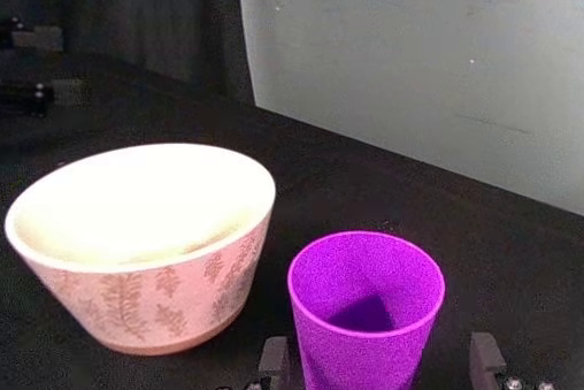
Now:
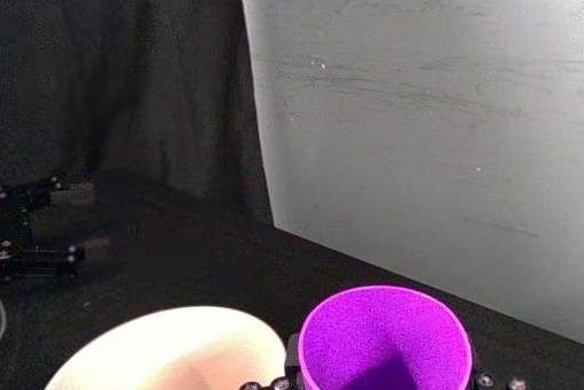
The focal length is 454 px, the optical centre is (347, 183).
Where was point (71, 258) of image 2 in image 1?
[39, 94]
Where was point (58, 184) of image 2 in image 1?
[19, 24]
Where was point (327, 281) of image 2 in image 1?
[312, 153]
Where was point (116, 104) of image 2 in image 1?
out of view
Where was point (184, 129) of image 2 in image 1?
[162, 15]
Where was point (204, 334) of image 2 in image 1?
[182, 174]
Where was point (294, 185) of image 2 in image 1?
[280, 82]
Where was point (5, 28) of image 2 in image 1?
out of view
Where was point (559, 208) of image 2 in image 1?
[551, 102]
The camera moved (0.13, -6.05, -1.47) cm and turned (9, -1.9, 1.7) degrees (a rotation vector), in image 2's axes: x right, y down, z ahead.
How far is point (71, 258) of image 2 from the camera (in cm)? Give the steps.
Match in image 1: (39, 94)
Lens distortion: small
Without the rotation = (39, 94) rotated by (-9, 1.9, -1.7) degrees = (64, 176)
Parallax in y = 176 - 258 = -82 px
Pixels from centre = 176 - 183 = -7 px
Depth = (focal length * move down - pixels from centre * move ahead) / parallax = (454 * (-6.05) - (-7) * (-1.47)) / (-82) = (-2746.7 - 10.29) / (-82) = -2756.99 / (-82) = 33.6 cm
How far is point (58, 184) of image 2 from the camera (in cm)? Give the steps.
Match in image 1: (19, 24)
Lens distortion: small
Without the rotation = (19, 24) rotated by (-9, 1.9, -1.7) degrees = (50, 112)
Parallax in y = 112 - 184 = -72 px
Pixels from centre = 112 - 183 = -71 px
Depth = (focal length * move down - pixels from centre * move ahead) / parallax = (454 * (-6.05) - (-71) * (-1.47)) / (-72) = (-2746.7 - 104.37) / (-72) = -2851.07 / (-72) = 39.6 cm
